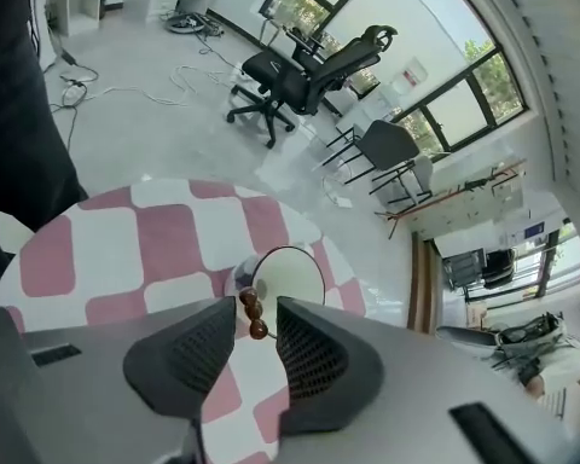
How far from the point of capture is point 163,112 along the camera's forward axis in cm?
85.0

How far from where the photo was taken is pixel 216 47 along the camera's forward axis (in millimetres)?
1271

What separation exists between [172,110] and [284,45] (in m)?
2.014

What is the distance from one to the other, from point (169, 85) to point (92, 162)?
2.760 ft

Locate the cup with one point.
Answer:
(291,277)

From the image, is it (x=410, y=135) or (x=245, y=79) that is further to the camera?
(x=245, y=79)

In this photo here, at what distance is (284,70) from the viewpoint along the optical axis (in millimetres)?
810

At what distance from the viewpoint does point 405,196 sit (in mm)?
2599

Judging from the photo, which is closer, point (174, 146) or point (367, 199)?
point (174, 146)

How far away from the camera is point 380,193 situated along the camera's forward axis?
7.960 ft

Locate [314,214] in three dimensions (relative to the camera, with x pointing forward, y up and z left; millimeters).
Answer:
(1474, 138, -201)

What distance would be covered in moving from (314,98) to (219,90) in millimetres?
845

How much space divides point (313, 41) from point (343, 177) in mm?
1582

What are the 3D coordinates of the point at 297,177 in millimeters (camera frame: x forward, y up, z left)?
(1472, 452, -73)

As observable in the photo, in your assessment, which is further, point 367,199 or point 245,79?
point 367,199

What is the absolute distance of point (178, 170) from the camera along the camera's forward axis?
34.39 inches

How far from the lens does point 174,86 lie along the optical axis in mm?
920

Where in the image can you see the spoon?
[253,309]

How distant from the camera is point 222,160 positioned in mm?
1073
